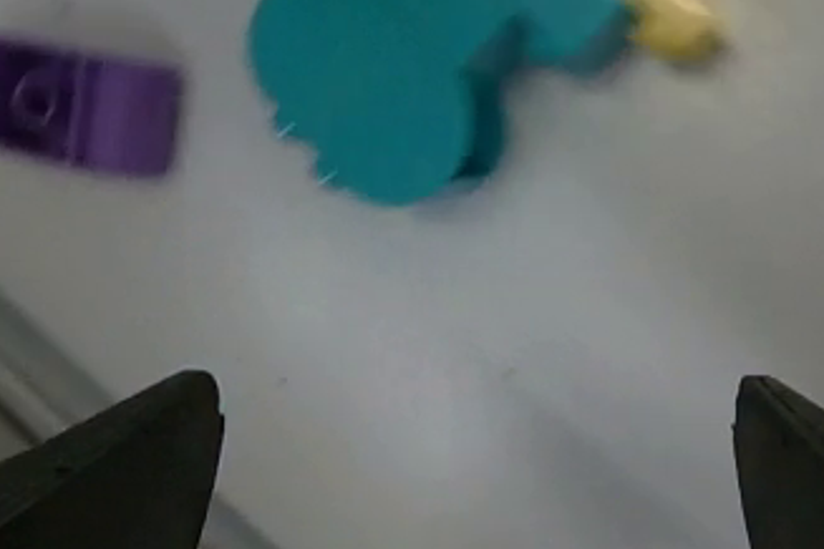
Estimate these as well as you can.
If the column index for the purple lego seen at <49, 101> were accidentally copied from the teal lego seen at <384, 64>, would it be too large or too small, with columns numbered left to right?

too large

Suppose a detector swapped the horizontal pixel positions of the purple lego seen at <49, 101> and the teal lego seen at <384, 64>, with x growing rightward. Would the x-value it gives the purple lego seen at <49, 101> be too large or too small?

too large

